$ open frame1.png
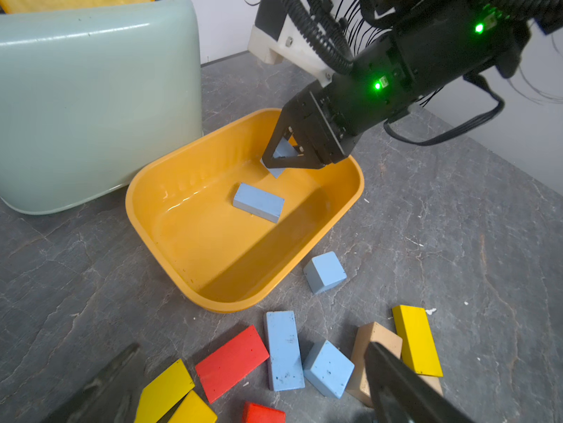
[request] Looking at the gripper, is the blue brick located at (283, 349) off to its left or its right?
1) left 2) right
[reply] 2
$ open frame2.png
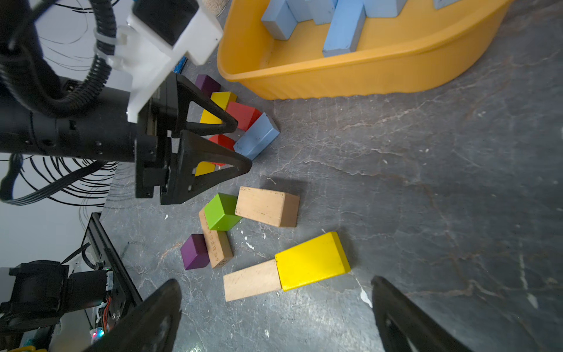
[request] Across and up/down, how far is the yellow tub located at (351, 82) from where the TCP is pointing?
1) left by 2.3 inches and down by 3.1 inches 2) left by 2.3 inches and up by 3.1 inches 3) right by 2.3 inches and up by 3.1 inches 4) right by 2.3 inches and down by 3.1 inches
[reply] 3
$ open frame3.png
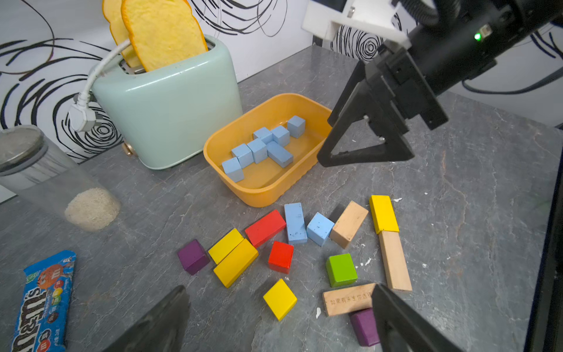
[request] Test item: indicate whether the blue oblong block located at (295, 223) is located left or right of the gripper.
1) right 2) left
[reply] 1
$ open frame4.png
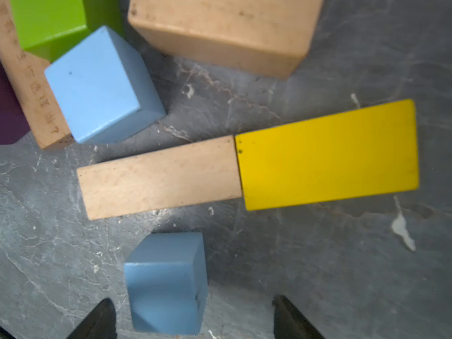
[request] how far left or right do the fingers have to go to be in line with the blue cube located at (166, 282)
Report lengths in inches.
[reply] left by 0.5 inches
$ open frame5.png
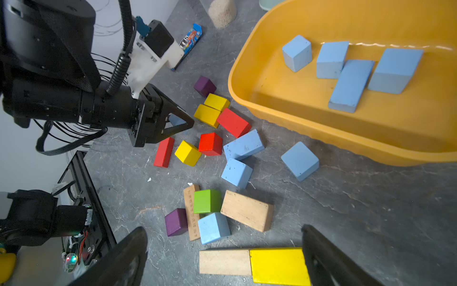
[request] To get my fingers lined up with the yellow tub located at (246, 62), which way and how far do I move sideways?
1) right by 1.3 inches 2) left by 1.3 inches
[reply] 1
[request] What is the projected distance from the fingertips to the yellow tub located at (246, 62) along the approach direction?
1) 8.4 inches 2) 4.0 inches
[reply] 1
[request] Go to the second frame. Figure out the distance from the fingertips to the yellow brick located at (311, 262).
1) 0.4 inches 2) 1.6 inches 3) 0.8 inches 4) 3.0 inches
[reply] 4
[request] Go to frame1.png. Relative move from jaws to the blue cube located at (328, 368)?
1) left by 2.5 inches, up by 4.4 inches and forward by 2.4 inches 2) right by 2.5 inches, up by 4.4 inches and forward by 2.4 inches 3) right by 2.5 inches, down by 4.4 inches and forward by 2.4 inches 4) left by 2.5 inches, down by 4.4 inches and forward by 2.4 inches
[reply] 3
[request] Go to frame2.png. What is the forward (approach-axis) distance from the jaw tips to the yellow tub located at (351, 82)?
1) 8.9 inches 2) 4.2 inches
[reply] 2
